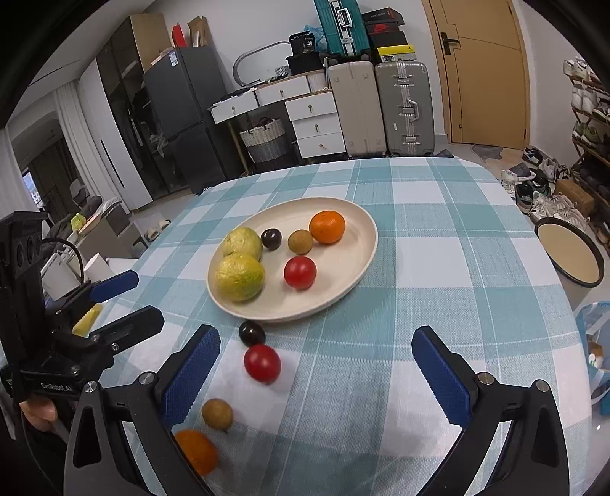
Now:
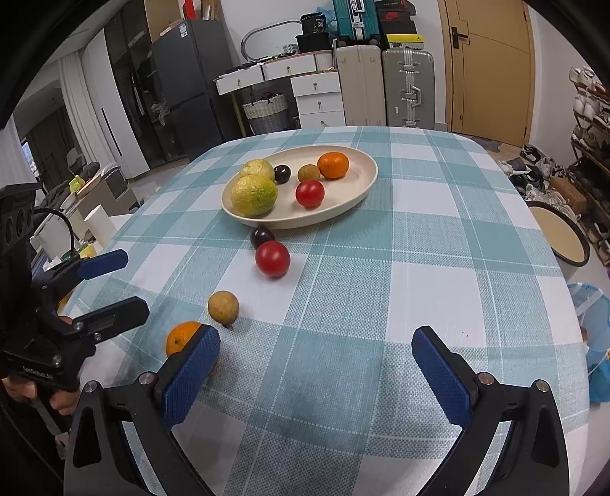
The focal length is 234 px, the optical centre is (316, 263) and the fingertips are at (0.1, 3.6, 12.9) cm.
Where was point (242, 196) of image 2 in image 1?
[225, 285]
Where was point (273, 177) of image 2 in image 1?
[260, 251]
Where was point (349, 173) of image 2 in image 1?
[346, 234]
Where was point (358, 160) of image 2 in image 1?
[355, 216]
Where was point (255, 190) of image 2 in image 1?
[239, 279]
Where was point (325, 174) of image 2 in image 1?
[319, 239]
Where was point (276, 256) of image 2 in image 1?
[265, 364]
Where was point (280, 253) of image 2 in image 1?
[269, 361]
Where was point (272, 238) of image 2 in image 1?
[261, 336]
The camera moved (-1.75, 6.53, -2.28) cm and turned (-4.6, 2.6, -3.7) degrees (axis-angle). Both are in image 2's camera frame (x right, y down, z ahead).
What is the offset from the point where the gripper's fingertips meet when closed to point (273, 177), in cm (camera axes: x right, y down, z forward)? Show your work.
Match in image 1: (260, 251)
Lens distortion: too large to triangulate
Depth by eye: about 27.4 cm
Right of the camera: about -5.3 cm
Down from the camera: about -10.7 cm
From the fingertips = (right, down, depth) - fingertips = (-5.3, -10.7, 27.4) - (0.1, 3.6, 12.9) = (-5.4, -14.3, 14.5) cm
Would the fingertips close on that exact spot? no
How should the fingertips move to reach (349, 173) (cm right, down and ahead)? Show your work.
Match in image 1: (346, 234)
Lens distortion: too large to triangulate
Depth by eye: about 29.1 cm
Right of the camera: about 4.4 cm
Down from the camera: about -12.0 cm
From the fingertips = (right, down, depth) - fingertips = (4.4, -12.0, 29.1) - (0.1, 3.6, 12.9) = (4.3, -15.6, 16.2) cm
Would the fingertips close on that exact spot? no
